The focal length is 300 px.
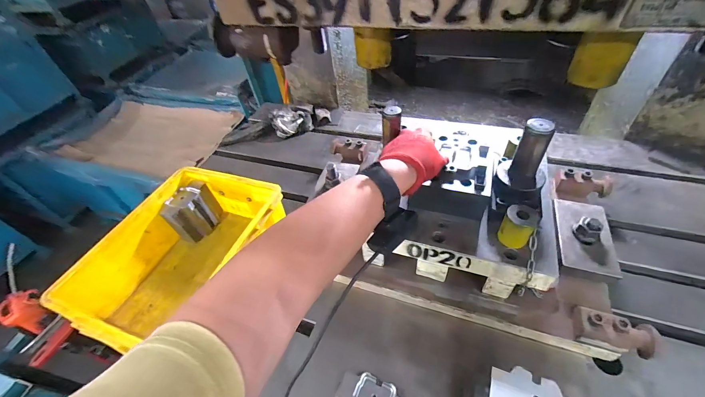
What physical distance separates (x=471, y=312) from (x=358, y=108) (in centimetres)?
96.0

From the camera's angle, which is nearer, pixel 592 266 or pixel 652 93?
pixel 592 266

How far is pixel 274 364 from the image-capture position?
9.31 inches

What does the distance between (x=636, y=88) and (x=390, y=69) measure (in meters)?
1.626

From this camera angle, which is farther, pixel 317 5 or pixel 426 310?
pixel 426 310

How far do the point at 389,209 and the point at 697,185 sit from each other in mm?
804

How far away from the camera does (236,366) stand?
191 millimetres

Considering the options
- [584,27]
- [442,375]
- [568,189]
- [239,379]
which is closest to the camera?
[239,379]

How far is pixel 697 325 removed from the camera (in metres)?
0.490

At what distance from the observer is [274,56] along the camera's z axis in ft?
1.071

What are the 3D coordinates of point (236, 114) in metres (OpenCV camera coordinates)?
(-0.823, -0.593, 2.103)

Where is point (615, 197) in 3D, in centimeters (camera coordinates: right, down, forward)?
(60.2, -0.1, 67.9)

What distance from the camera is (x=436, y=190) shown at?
46.7 centimetres

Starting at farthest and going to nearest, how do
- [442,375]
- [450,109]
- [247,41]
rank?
[450,109], [442,375], [247,41]

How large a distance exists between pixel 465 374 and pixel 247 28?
54.0 cm

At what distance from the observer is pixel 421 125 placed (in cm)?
93.7

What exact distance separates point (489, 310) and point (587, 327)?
0.125 metres

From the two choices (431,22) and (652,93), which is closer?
(431,22)

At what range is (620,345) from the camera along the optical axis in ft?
1.361

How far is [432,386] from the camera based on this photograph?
0.446m

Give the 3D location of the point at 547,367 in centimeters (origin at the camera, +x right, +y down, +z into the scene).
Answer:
(29.3, 25.2, 44.5)

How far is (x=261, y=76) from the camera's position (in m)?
1.587

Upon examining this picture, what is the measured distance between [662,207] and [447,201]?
56.2 cm
